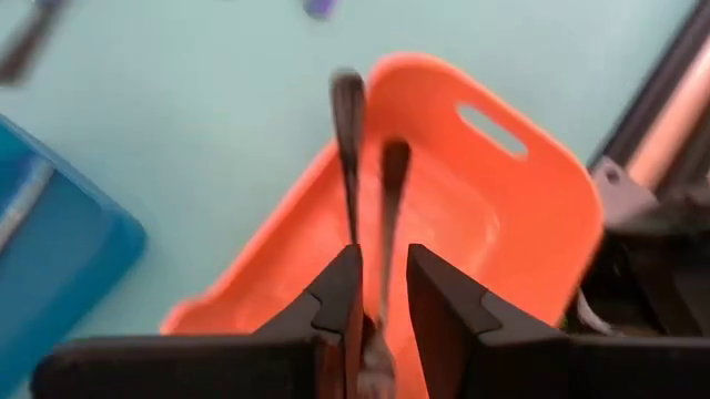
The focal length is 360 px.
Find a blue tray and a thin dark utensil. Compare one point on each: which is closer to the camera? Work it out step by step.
Blue tray: at (72, 249), depth ≈ 22.8 cm
Thin dark utensil: at (346, 83), depth ≈ 19.8 cm
Depths: 19.8 < 22.8
Answer: thin dark utensil
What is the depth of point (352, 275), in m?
0.078
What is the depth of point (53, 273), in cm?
22.4
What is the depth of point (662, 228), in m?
0.143
